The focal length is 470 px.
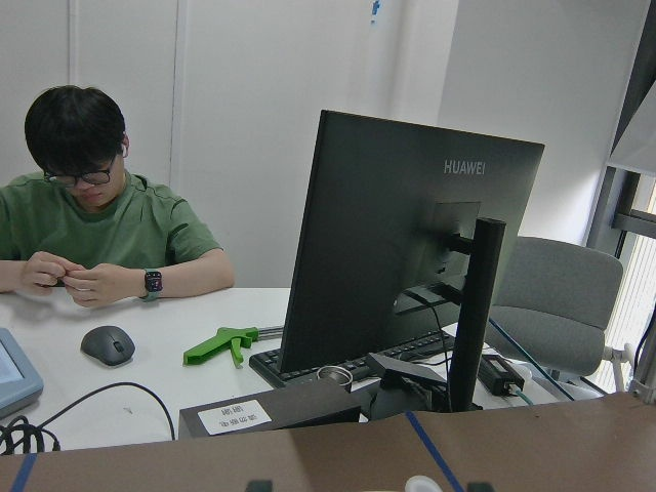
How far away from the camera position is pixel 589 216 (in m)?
2.24

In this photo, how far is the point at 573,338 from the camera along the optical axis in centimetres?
154.1

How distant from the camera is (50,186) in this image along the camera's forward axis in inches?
44.99

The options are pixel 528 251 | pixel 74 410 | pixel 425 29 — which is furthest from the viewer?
pixel 425 29

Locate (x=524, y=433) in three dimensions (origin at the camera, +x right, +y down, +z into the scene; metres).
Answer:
(0.236, 0.228, 0.573)

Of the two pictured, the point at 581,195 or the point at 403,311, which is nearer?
the point at 403,311

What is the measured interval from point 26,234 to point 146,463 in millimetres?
876

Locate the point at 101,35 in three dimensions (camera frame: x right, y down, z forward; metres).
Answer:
(-0.950, -0.875, 1.976)

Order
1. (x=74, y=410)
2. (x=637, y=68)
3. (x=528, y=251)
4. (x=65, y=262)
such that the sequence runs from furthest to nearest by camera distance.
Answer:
(x=637, y=68) > (x=528, y=251) > (x=65, y=262) > (x=74, y=410)

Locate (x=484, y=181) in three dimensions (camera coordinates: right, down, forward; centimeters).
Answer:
(23.4, -9.5, 71.7)

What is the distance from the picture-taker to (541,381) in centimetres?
84.1

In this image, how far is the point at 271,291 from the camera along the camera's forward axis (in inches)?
46.65

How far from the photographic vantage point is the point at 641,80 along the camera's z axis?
6.773 feet

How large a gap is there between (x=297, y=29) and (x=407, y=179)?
74.89 inches

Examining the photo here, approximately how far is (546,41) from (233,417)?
1.93 m

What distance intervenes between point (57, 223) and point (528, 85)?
1759 mm

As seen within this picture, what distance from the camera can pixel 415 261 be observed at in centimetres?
66.1

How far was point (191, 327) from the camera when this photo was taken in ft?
3.12

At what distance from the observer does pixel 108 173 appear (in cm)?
102.8

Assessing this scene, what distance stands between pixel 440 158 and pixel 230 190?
6.012 feet

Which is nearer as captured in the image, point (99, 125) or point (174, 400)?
point (174, 400)

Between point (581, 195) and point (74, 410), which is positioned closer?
point (74, 410)

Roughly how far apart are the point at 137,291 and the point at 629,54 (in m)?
2.21
